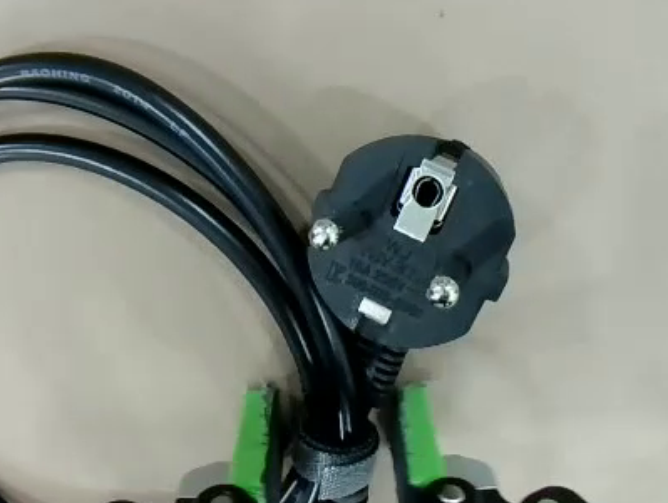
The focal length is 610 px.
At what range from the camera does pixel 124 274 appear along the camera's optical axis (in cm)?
14.2

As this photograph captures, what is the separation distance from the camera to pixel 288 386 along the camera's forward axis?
0.501ft

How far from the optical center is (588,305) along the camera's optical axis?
0.145 metres

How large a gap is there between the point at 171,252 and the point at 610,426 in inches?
5.13

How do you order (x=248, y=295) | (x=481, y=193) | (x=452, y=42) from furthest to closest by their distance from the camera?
(x=248, y=295), (x=452, y=42), (x=481, y=193)

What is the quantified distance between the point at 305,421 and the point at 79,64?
3.67 inches

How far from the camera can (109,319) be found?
0.146 metres

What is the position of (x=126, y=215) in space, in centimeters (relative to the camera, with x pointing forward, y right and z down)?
(13.7, -4.9, -0.8)

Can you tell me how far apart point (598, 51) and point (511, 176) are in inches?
1.41

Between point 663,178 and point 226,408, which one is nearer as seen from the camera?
point 663,178

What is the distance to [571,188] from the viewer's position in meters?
0.135

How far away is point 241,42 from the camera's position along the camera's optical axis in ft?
0.405

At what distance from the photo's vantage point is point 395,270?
0.340 ft

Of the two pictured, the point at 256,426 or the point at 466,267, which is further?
the point at 256,426

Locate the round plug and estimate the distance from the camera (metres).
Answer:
(416, 242), 0.102 metres

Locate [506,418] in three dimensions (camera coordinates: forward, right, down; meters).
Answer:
(0.157, 0.047, 0.045)

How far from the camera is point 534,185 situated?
0.441ft
